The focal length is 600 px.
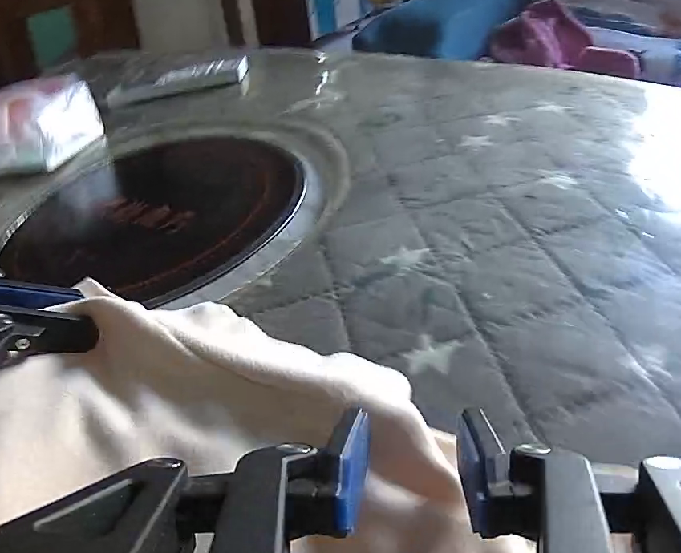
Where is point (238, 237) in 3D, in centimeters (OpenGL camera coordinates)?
(-6.0, 2.3, -34.9)

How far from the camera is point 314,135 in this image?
17.74 inches

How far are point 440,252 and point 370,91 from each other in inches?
10.42

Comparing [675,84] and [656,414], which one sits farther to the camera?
[675,84]

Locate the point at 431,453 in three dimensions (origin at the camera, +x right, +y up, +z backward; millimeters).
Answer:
(24, -48, -155)

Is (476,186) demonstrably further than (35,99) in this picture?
No

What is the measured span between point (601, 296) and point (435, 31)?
1.136 metres

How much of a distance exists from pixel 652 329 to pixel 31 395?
264 millimetres

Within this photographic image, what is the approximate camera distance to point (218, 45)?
8.524ft

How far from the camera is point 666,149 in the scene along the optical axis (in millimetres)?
365

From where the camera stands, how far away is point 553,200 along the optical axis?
0.328m

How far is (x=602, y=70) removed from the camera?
4.108ft

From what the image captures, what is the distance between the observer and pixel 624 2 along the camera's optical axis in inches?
56.17

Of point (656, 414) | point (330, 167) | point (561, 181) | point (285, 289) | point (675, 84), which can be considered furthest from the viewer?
point (675, 84)

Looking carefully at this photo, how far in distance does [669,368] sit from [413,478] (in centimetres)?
12.7

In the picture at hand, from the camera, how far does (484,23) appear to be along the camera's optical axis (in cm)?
141.6

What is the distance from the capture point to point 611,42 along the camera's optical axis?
135.8 cm

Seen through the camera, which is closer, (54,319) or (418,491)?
(418,491)

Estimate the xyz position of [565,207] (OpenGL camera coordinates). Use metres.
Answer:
(0.127, 0.039, -0.320)

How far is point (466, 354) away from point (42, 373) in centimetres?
18.2

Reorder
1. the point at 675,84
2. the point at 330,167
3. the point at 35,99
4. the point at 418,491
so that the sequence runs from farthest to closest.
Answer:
the point at 675,84, the point at 35,99, the point at 330,167, the point at 418,491

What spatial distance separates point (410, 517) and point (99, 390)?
0.142 meters

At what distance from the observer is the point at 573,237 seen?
11.63 inches
